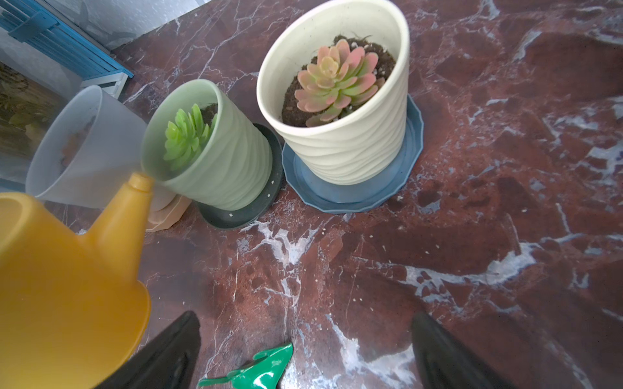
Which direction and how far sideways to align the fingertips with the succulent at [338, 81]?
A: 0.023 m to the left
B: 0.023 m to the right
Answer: B
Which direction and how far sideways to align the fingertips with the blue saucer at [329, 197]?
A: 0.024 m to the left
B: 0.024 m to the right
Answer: B
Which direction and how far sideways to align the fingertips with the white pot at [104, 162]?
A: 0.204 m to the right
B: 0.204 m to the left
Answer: B
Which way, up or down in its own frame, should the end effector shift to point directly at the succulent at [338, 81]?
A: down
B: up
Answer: B
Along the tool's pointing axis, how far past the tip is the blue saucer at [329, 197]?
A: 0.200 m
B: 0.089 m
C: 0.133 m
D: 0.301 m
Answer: C
